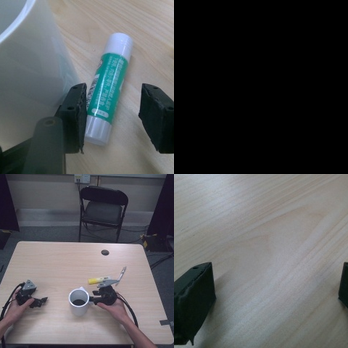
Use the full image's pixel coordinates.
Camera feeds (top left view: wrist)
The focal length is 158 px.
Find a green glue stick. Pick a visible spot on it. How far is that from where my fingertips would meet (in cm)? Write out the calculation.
Where the fingertips would meet: at (112, 96), depth ≈ 11.2 cm
Green glue stick: at (109, 85), depth ≈ 12.1 cm
Ahead = object depth - fingertip depth = 12.1 - 11.2 = 0.9 cm
Right of the fingertips ≈ -0.2 cm
Down from the fingertips ≈ -0.8 cm
Total distance = √(ahead² + right² + down²) = √(0.9² + (-0.2)² + (-0.8)²) = 1.2 cm
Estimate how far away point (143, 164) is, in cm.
11.2
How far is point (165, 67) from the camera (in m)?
0.15
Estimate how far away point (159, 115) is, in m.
0.07
